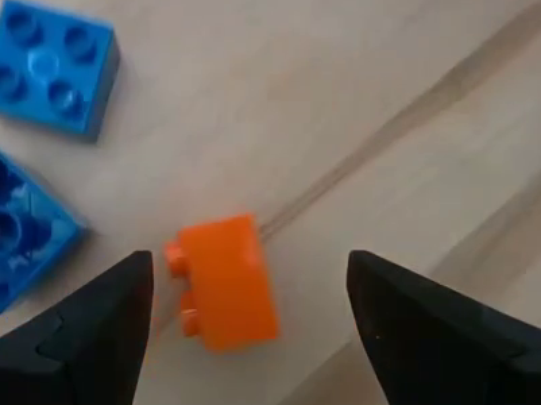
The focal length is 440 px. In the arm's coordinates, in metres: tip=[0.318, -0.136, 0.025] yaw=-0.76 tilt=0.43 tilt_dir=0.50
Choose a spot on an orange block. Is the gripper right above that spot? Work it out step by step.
Orange block: pixel (224, 300)
Spot straight below the gripper: (236, 268)
Offset right in the image ≈ -0.003 m
Offset up in the image ≈ -0.008 m
Image right, in the arm's axes = (cos(yaw), sin(yaw)) = (cos(-0.76), sin(-0.76)) = (0.725, -0.689)
Image up, in the arm's axes = (-sin(yaw), cos(yaw)) = (0.689, 0.725)
Move = offset right * image right + offset up * image up = -0.003 * (0.725, -0.689) + (-0.008) * (0.689, 0.725) = (-0.008, -0.004) m
Goal = tip + move = (0.318, -0.136) + (-0.008, -0.004) = (0.310, -0.140) m
Distance to move = sqrt((-0.008)^2 + (-0.004)^2) = 0.009 m
Lined up (within 0.02 m)? 0.009 < 0.02, so yes
